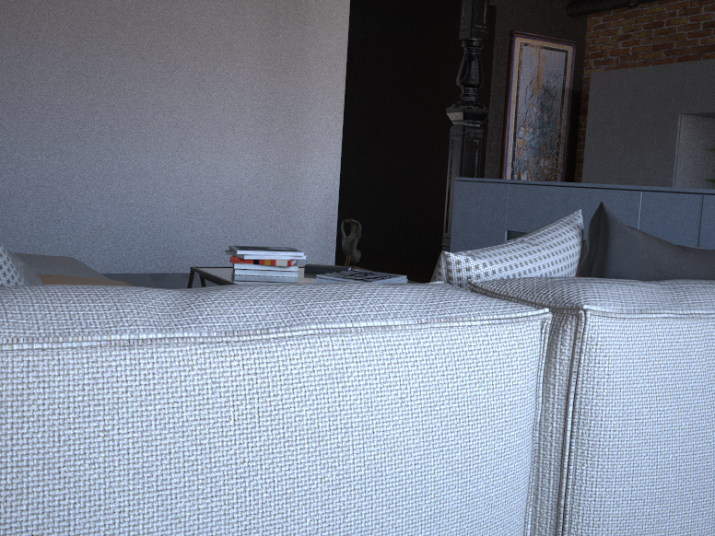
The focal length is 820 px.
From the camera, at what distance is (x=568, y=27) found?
7.79 meters

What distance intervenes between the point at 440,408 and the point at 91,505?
16.6 inches

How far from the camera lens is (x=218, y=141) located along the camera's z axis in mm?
6218

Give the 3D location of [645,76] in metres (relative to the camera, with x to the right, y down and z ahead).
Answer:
(2.26, -1.50, 6.42)

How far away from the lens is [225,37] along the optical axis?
614 centimetres

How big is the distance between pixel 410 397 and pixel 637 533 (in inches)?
17.7

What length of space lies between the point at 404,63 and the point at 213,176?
3267 millimetres

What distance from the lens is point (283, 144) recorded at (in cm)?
649

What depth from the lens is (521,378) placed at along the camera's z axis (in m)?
1.07

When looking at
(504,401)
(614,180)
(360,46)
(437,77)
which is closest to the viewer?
(504,401)

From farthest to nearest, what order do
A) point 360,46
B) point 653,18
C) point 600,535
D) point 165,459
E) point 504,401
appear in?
point 360,46
point 653,18
point 600,535
point 504,401
point 165,459

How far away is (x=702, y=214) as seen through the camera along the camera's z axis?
332 cm

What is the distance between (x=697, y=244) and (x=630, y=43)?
15.3 ft

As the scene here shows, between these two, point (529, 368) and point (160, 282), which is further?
point (160, 282)

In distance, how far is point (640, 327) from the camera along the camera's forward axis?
1192 mm

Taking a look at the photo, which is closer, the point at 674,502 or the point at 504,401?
the point at 504,401

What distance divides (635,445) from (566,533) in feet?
0.52

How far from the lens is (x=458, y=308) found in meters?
1.06

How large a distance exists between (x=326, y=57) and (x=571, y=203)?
3.25 m

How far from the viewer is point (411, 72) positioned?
8.56m

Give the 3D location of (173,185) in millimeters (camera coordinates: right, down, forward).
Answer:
(-1380, -619, 6088)

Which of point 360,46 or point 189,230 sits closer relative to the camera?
point 189,230

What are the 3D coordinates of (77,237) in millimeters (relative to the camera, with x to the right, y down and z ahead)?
(-1999, -220, 5794)
